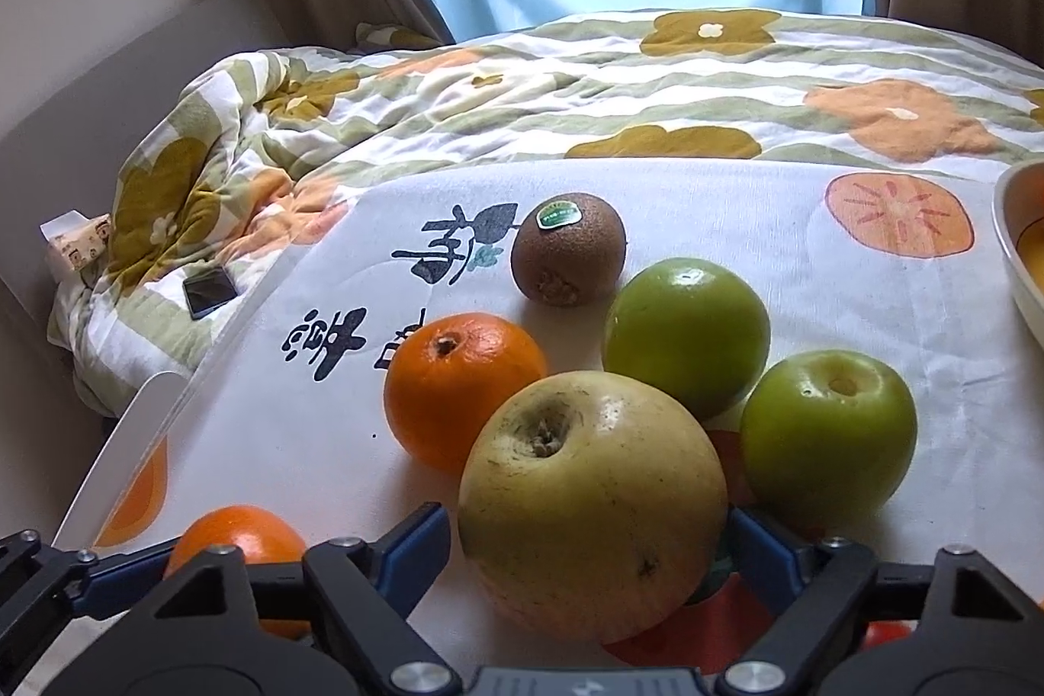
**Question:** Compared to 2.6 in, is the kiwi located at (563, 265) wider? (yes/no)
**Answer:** no

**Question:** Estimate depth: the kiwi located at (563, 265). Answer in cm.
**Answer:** Somewhere near 22.1 cm.

